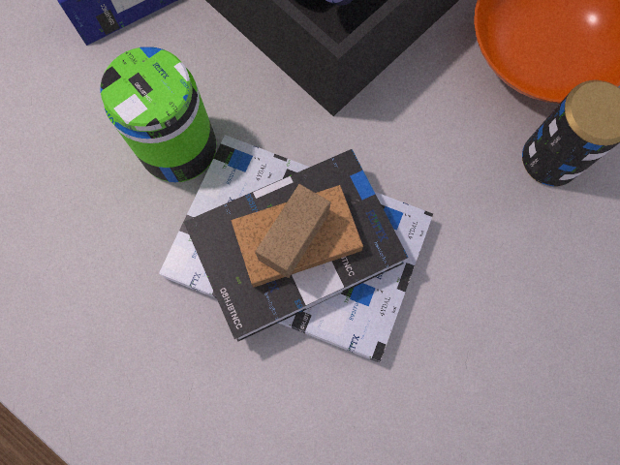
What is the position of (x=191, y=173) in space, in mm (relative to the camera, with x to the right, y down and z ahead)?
(-125, -62, 623)

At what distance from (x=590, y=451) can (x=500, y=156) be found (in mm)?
318

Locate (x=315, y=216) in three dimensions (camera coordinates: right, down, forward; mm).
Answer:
(5, -14, 516)

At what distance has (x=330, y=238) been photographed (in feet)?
1.80

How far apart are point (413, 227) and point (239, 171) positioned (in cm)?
19.0

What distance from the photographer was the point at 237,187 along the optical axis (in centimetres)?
61.5

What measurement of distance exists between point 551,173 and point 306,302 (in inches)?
11.49

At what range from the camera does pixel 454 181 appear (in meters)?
0.64

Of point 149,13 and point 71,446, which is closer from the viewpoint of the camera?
point 71,446

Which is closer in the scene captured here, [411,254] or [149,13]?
[411,254]

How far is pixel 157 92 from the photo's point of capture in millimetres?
515

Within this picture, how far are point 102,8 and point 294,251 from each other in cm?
36.2

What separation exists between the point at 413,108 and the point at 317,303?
25.3 centimetres

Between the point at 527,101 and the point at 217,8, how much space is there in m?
0.38

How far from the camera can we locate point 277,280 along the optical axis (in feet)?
1.84

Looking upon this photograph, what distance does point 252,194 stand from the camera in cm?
58.2

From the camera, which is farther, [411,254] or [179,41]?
[179,41]

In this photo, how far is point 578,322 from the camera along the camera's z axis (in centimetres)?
60.3

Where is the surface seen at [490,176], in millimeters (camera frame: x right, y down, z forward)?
(200, -62, 644)

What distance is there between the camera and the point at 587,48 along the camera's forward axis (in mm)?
679

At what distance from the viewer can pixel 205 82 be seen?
67.2cm
